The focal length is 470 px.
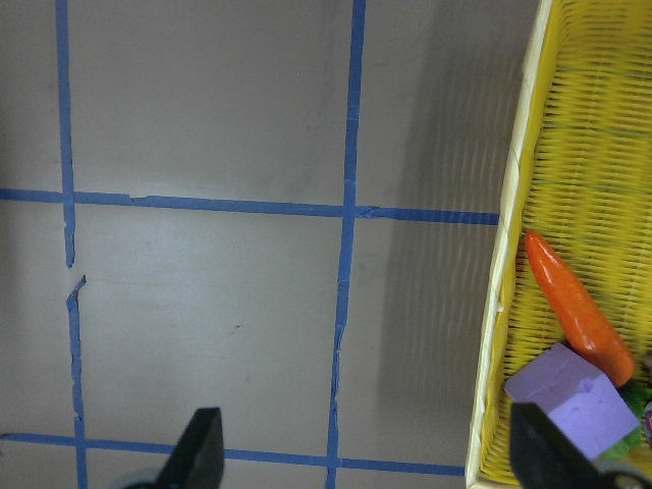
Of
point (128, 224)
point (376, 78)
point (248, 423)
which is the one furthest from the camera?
point (248, 423)

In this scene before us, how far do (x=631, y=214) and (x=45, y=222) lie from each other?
1.633 feet

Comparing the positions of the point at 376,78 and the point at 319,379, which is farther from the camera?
the point at 319,379

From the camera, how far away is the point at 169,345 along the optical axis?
432 millimetres

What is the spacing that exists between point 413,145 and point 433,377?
205mm

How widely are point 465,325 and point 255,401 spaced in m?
0.203

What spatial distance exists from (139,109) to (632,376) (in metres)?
0.482

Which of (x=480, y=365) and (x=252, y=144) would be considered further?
(x=252, y=144)

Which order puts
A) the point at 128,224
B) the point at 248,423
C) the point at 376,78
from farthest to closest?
the point at 248,423, the point at 128,224, the point at 376,78

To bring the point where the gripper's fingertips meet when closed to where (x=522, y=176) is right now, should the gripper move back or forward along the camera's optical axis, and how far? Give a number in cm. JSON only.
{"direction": "forward", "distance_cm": 17.7}

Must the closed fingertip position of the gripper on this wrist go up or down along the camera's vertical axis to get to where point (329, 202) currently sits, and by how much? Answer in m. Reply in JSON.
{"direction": "up", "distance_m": 0.095}

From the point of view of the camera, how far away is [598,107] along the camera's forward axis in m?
0.369

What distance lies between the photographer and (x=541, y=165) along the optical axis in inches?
14.98

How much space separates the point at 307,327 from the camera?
1.383ft

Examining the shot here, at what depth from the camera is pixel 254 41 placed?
379 mm

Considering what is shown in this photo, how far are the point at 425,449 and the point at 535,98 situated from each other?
1.036 feet

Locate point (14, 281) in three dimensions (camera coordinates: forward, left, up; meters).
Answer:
(0.429, 0.284, -0.033)

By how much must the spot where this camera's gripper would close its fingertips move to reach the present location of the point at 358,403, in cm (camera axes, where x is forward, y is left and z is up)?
(27.2, -1.6, -8.7)

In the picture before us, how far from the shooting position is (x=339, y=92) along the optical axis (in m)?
0.383

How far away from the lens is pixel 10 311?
0.435 meters

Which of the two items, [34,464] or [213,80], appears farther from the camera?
[34,464]

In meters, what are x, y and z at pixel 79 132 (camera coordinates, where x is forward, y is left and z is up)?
(0.400, 0.210, 0.096)

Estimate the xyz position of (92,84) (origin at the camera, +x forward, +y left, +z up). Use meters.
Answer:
(0.392, 0.195, 0.135)

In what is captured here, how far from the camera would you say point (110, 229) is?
16.32 inches

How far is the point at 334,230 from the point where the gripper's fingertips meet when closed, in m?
0.254

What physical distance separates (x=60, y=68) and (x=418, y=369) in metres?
0.399

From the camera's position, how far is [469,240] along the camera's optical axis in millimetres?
400
